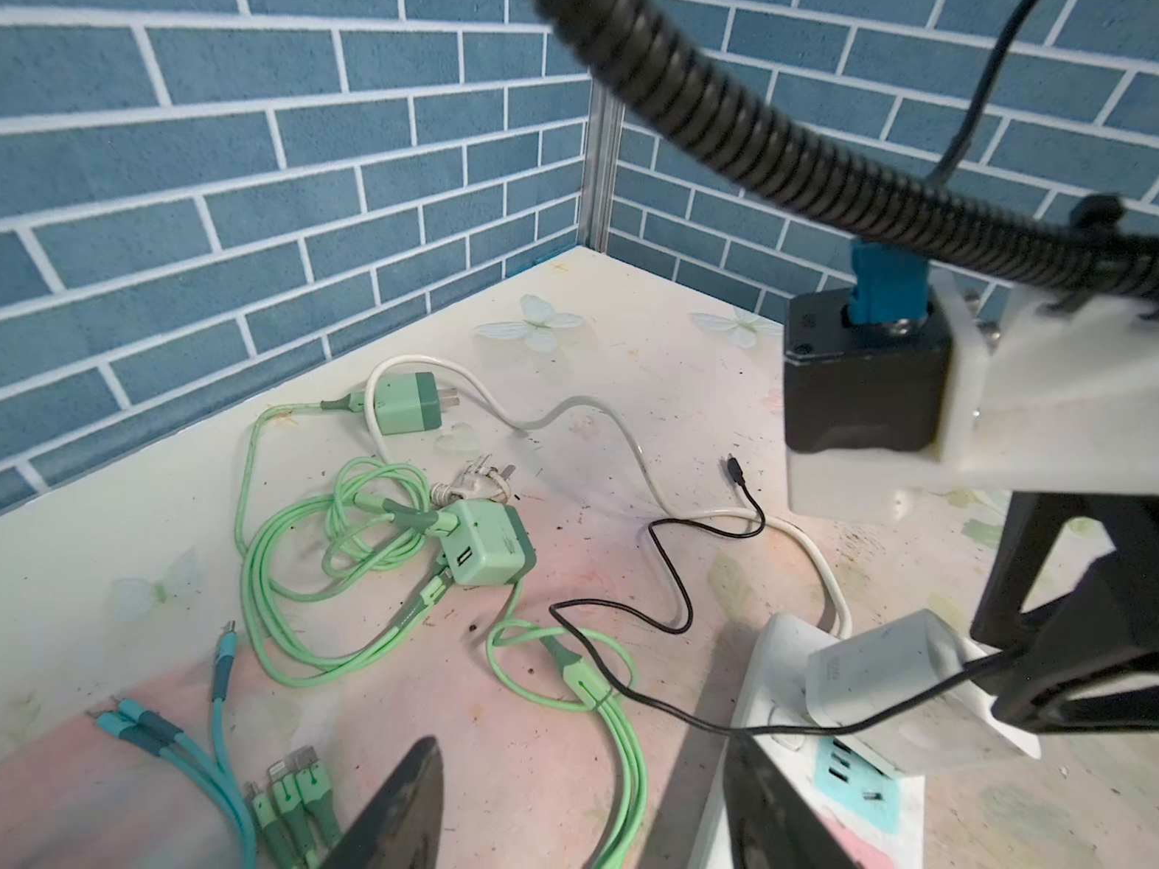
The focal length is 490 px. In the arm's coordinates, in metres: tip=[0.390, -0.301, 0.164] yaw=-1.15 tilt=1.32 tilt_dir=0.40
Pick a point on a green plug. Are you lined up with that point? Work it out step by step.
Green plug: pixel (315, 787)
Spot straight below the gripper: below the image
Gap right in the image ≈ -0.097 m
Gap up in the image ≈ 0.040 m
Image right, in the arm's axes = (cos(yaw), sin(yaw)) = (cos(-1.15), sin(-1.15)) = (0.408, -0.913)
Image up, in the arm's axes = (-sin(yaw), cos(yaw)) = (0.913, 0.408)
Move = gap right × image right + gap up × image up = -0.097 × (0.408, -0.913) + 0.040 × (0.913, 0.408) = (-0.003, 0.105) m
Target = tip + move = (0.390, -0.301) + (-0.003, 0.105) = (0.387, -0.196) m
Distance to move = √((-0.003)² + 0.105²) = 0.105 m
Lined up (within 0.02 m)? 0.105 ≥ 0.02, so no
